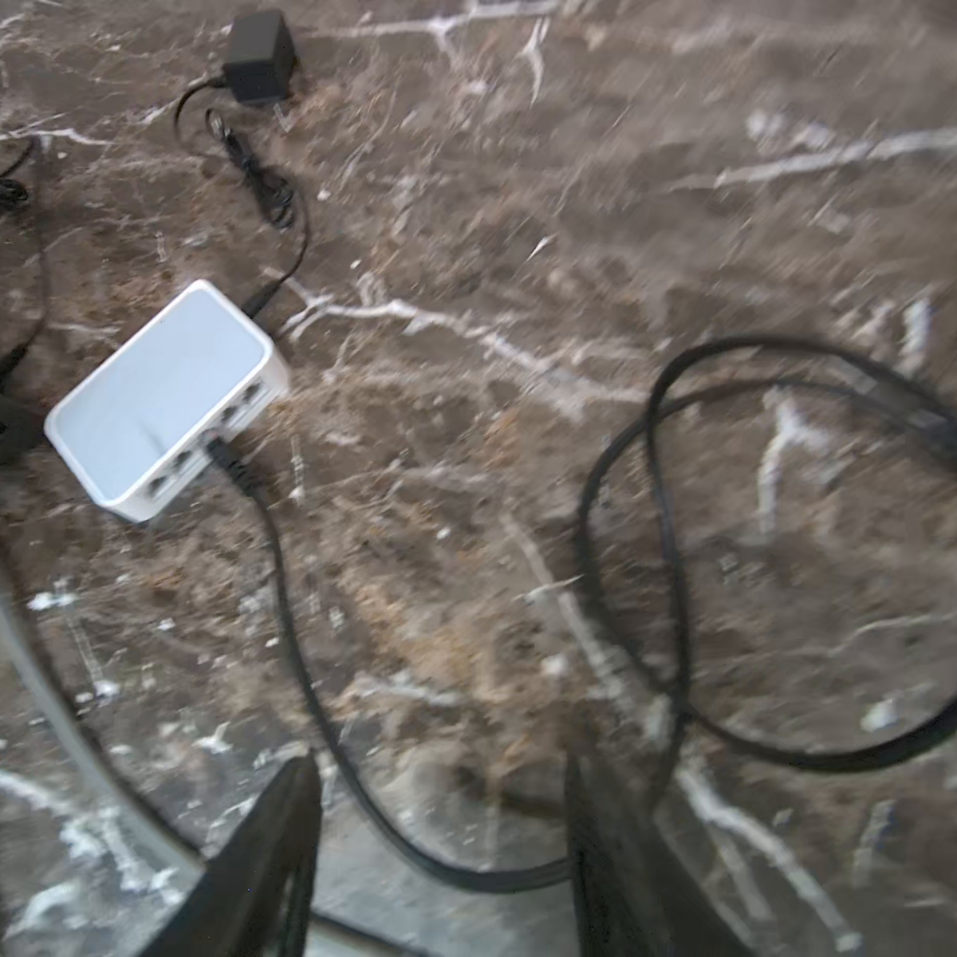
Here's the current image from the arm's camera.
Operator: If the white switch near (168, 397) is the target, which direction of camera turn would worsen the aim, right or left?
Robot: Right
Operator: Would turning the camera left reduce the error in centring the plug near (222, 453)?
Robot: Yes
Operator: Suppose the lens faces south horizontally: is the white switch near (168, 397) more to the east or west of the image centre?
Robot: East
